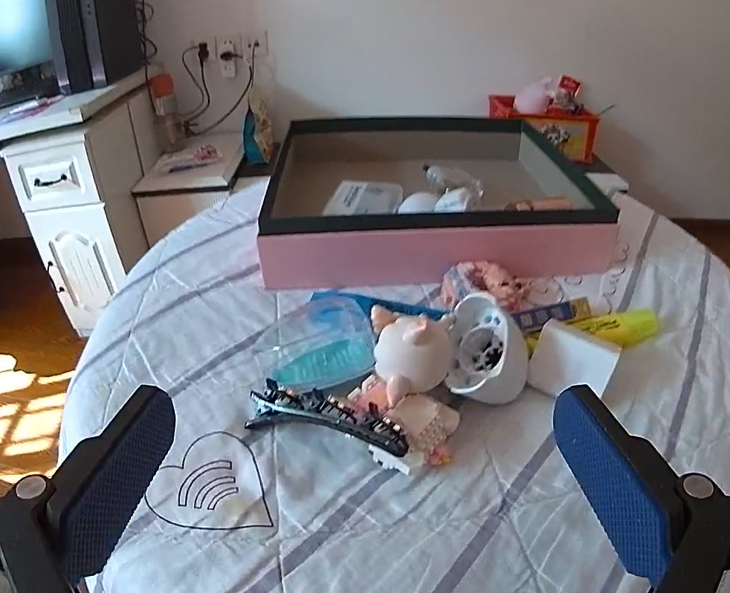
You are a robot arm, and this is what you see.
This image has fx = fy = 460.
nearer item, point (598, 249) vs point (593, 565) = point (593, 565)
point (412, 55) range from camera (m) = 1.33
point (554, 285) z distance from camera (m) = 0.34
depth difference (point (550, 68) farther than point (377, 232)) (m) = 1.03
